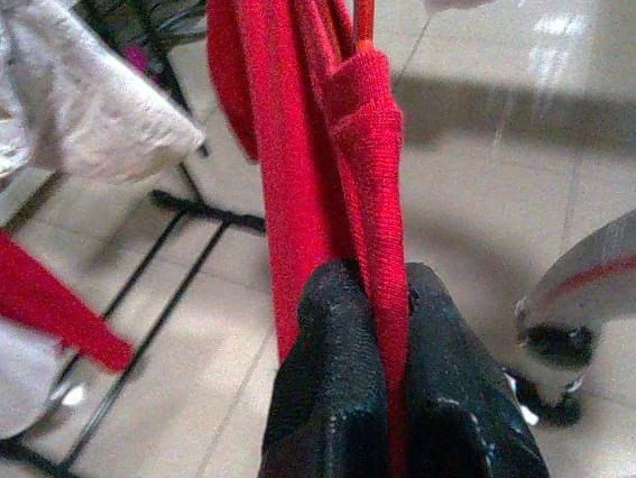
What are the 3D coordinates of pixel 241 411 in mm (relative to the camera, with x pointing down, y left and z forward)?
(345, 151, 904)

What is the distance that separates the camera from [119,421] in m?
0.948

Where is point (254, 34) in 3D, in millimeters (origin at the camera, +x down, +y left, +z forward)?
(-58, 18, 131)

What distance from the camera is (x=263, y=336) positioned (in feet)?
3.226

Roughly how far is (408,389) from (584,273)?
1.554 feet

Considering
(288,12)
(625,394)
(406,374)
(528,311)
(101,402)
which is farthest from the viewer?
(101,402)

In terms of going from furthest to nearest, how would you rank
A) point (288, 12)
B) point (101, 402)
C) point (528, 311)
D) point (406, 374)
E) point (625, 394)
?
point (101, 402) > point (625, 394) > point (528, 311) > point (288, 12) > point (406, 374)

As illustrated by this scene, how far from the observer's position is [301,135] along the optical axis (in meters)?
0.109

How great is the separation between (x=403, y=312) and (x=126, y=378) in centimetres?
106.8

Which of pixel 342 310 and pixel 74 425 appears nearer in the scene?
pixel 342 310

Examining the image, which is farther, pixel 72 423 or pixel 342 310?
pixel 72 423

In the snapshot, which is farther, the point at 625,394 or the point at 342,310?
the point at 625,394

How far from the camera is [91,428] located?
954 millimetres

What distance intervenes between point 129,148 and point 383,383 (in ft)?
2.586

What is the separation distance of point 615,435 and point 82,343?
94.5cm

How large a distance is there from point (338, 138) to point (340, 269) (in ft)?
0.072

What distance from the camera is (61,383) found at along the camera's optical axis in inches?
40.58

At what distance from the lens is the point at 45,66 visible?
66.4 centimetres

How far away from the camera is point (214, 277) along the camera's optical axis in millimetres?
1097

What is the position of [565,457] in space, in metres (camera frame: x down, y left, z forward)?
(0.371, -0.421, 0.745)

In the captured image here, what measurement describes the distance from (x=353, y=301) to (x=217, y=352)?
97.2 centimetres

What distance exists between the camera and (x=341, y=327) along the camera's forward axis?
2.53 inches

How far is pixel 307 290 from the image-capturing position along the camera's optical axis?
78 millimetres
